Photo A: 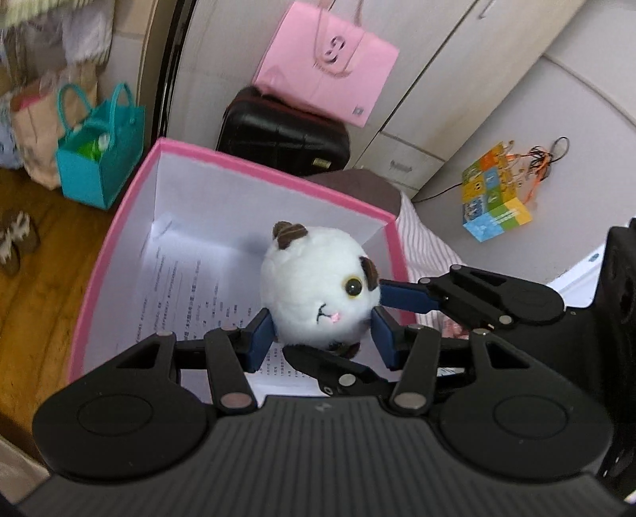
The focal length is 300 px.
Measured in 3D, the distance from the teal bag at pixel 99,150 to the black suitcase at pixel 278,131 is 20.3 inches.
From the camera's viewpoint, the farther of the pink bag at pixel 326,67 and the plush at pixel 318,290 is the pink bag.
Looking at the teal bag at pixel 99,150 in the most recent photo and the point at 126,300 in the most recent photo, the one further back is the teal bag at pixel 99,150 in the most recent photo.
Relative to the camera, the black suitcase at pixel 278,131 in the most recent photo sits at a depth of 27.5 inches.
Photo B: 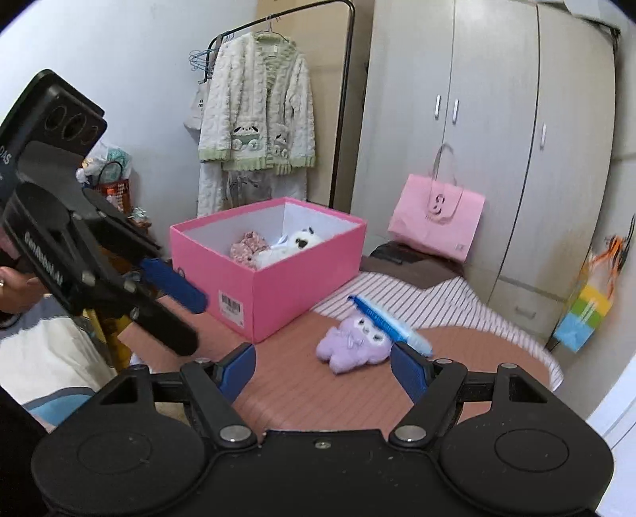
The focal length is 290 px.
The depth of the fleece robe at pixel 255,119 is 42.1 inches.
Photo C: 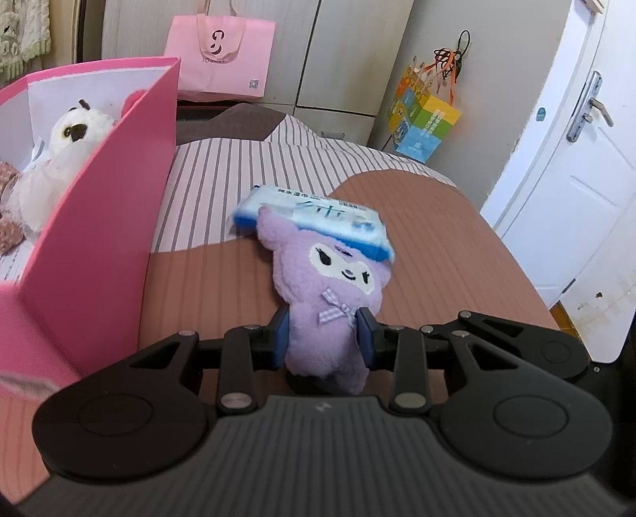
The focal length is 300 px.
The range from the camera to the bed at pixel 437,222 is 12.7 inches.
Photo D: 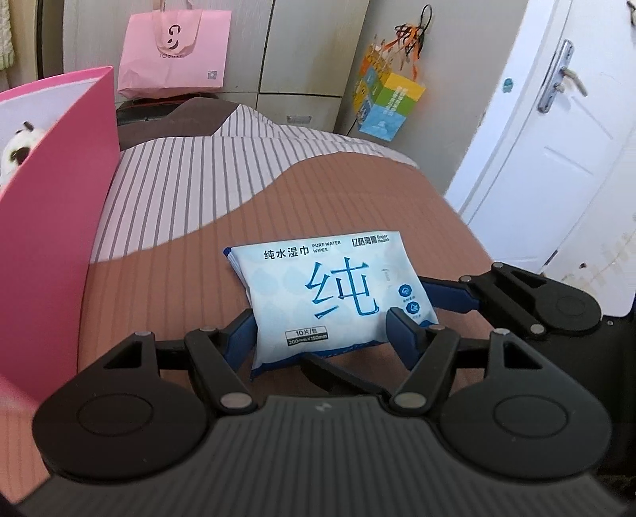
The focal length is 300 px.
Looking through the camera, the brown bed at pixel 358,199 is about 12.2 inches away.
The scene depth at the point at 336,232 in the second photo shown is 22.4 inches.
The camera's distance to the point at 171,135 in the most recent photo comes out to 13.8 inches.
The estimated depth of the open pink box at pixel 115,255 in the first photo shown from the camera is 5.5 inches.
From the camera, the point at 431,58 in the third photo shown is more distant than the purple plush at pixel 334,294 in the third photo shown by 25.0 inches.
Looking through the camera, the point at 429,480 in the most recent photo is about 1.4 inches away.
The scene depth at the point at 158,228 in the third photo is 8.2 inches.
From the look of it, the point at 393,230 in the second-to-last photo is 11.2 inches from the camera.
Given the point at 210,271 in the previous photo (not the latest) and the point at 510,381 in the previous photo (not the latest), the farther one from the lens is the point at 210,271 in the previous photo (not the latest).
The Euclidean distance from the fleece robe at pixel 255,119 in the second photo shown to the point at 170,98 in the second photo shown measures 26.8 inches.
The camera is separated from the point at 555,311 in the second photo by 37.5 inches.
